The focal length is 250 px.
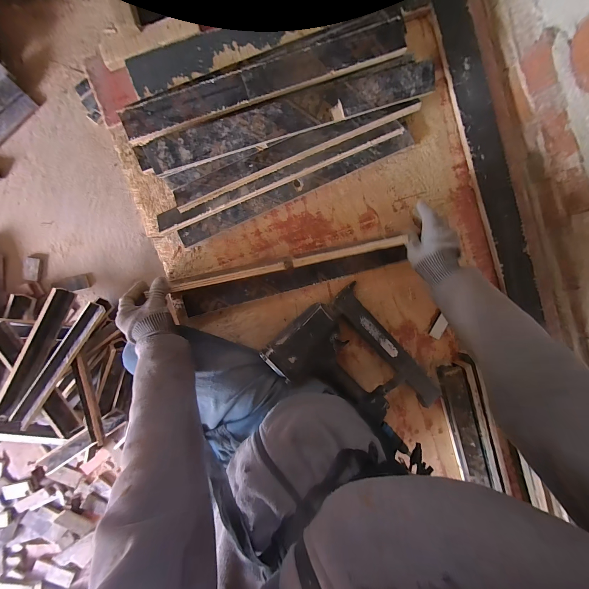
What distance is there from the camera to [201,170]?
497mm

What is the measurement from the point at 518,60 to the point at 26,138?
165.3 cm

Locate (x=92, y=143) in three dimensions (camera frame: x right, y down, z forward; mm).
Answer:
(-872, -652, 1097)

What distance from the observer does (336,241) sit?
53.8 cm

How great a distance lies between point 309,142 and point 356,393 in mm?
494

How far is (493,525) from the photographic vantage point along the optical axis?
0.167m

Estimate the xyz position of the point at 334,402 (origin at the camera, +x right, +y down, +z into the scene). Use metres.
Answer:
(0.071, 0.190, 0.449)

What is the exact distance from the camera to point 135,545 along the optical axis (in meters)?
0.235

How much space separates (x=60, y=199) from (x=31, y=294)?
429 mm

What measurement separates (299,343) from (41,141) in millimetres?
1428

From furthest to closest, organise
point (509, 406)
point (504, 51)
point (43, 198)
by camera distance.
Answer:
point (43, 198) > point (504, 51) > point (509, 406)

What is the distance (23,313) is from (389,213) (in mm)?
1453

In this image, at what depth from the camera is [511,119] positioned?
0.537m

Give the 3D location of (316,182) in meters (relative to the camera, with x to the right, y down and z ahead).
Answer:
(0.044, -0.225, 0.513)

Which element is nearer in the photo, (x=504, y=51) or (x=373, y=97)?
(x=373, y=97)

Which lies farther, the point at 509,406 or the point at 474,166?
the point at 474,166

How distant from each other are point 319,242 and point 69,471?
1.528 m

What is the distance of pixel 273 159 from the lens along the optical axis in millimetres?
488

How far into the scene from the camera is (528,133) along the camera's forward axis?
0.538 meters

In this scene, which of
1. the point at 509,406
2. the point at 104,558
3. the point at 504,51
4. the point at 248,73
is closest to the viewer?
the point at 104,558

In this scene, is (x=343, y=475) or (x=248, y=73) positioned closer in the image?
(x=343, y=475)

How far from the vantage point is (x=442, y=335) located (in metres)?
0.566

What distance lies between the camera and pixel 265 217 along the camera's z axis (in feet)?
1.726
